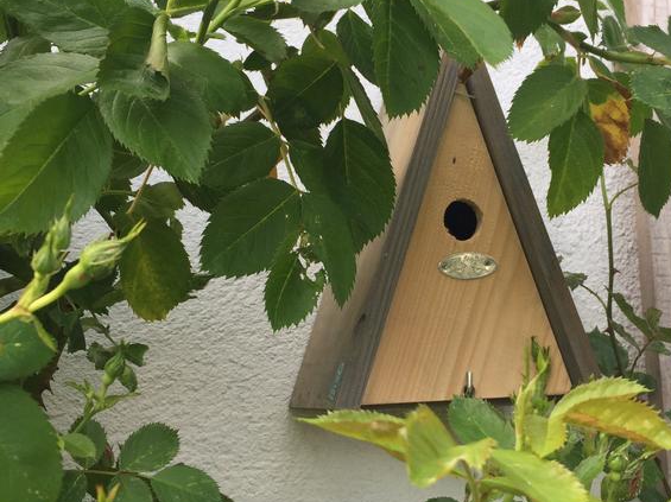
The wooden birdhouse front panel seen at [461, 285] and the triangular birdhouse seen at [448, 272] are 1.3cm apart.
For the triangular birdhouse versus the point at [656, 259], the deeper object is the point at [656, 259].
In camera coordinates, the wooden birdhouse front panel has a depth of 97.9cm.
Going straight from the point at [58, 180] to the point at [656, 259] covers 66.7cm.
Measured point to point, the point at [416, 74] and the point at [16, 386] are 24.9cm apart.
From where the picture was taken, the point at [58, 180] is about 70.1cm away.
